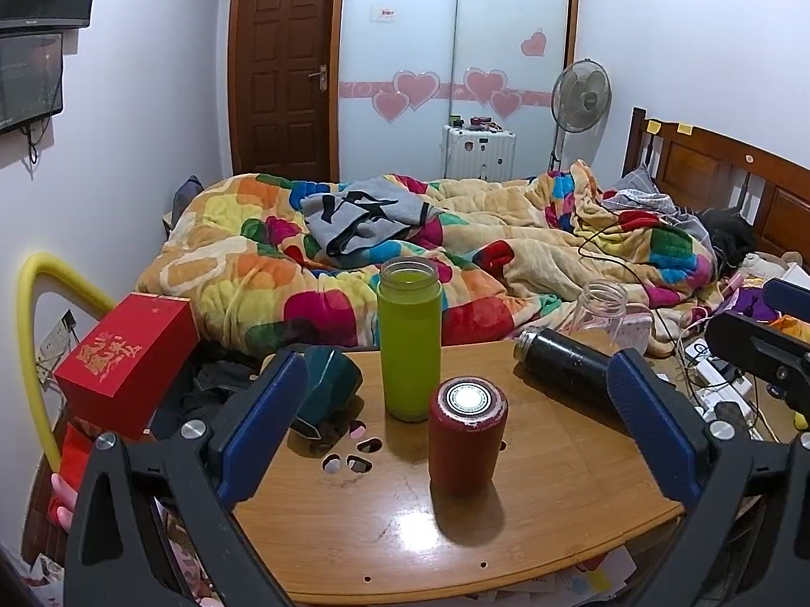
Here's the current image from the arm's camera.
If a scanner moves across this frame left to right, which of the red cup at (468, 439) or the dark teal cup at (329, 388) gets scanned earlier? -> the dark teal cup
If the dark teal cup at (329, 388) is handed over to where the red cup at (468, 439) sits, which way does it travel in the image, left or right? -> right
